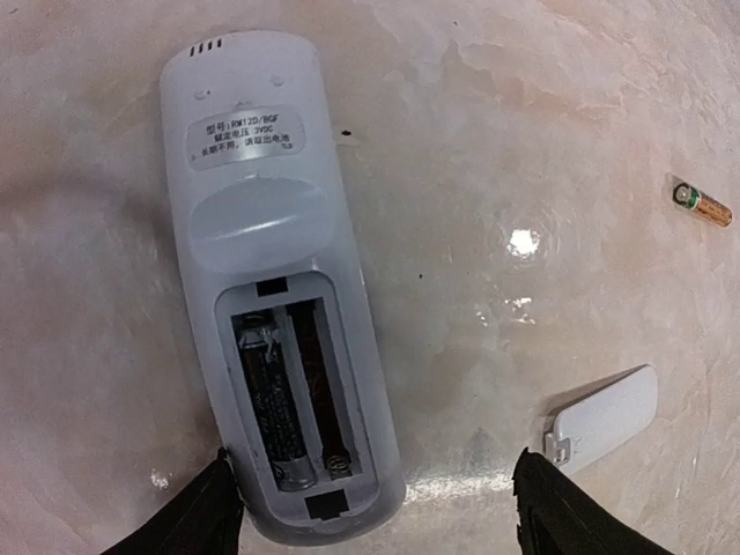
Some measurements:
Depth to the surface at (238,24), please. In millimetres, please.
106
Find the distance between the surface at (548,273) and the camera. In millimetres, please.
128
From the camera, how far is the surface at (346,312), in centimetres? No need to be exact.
9
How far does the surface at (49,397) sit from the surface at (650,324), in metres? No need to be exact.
0.22
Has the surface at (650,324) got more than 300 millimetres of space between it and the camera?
No.
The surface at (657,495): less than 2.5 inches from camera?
No.
